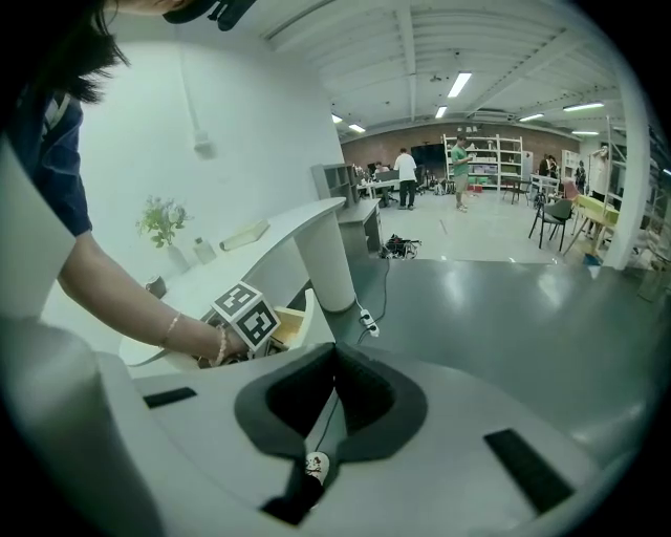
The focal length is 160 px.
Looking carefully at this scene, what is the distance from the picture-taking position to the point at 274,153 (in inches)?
40.30

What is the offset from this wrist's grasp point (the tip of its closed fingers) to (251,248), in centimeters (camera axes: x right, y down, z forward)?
(-27.1, -11.1, 38.0)

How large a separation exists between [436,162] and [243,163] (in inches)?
241.17

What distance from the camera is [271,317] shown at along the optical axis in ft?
0.77

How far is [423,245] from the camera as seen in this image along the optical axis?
2134 millimetres

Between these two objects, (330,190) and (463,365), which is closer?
(463,365)

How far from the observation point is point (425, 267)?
4.271 ft

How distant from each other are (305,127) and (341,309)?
1793mm

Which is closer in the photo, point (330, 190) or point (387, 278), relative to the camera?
point (387, 278)

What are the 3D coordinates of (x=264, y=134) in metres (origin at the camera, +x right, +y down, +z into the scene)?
(-0.521, -0.973, 0.918)

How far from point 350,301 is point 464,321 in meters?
0.79

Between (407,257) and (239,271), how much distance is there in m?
1.95

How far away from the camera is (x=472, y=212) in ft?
8.82

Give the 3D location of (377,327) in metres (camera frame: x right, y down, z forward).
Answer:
(0.276, 0.398, 0.951)

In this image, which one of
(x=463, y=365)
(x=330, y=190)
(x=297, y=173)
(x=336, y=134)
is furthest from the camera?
(x=336, y=134)

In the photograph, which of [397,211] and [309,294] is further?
[397,211]

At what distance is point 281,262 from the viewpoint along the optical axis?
1207 mm

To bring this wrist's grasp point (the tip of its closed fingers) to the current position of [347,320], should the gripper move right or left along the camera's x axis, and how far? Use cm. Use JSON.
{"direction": "right", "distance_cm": 9.6}

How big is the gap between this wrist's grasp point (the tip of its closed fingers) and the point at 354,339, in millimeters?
923

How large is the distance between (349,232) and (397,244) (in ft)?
2.59

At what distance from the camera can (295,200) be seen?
1.28m

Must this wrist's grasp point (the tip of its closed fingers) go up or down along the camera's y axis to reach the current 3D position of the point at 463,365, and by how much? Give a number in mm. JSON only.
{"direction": "down", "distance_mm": 464}

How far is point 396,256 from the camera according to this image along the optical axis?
1889mm

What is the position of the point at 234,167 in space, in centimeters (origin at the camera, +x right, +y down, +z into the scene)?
(-61.1, -59.8, 77.4)

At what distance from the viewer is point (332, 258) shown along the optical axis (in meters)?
0.94

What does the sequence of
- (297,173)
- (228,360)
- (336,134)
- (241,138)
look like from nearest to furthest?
(228,360), (241,138), (297,173), (336,134)

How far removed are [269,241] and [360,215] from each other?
1338 mm
